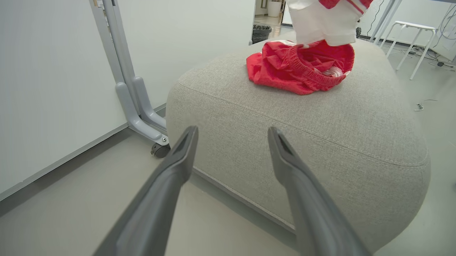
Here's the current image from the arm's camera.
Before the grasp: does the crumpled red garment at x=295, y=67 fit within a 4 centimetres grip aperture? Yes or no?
no
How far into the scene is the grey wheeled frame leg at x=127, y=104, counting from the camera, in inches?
24.7 inches
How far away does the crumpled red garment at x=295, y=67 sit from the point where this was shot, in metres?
0.305 metres
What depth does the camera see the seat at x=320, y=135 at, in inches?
10.8 inches
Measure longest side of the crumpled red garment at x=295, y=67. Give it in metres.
0.214 metres
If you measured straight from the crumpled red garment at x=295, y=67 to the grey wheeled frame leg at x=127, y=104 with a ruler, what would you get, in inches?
23.1 inches
